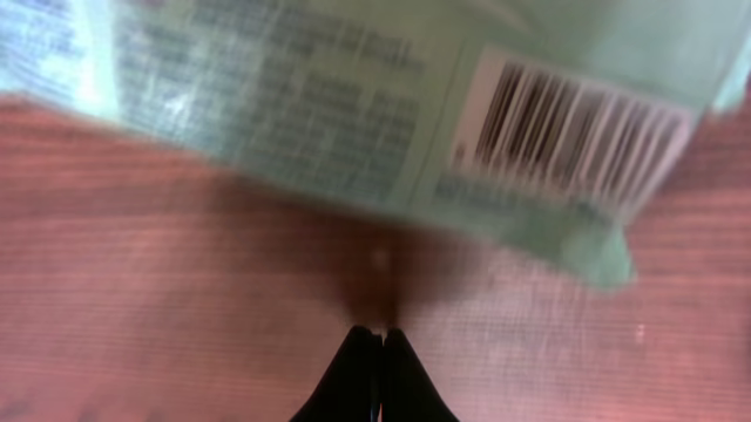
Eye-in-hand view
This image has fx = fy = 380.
Does hugging the right side of the frame give less or more clearance from the barcode @ (572, 140) than hugging the left side?
Options: less | more
-> less
When the barcode @ (572, 140) is dragged toward the photo's centre, which side of it trails, right or left?
Options: left | right
-> right
